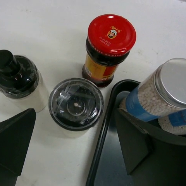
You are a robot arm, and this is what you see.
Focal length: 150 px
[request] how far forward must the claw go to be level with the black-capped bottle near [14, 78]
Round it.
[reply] roughly 5 centimeters
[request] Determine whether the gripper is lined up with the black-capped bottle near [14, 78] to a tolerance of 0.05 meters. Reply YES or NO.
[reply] NO
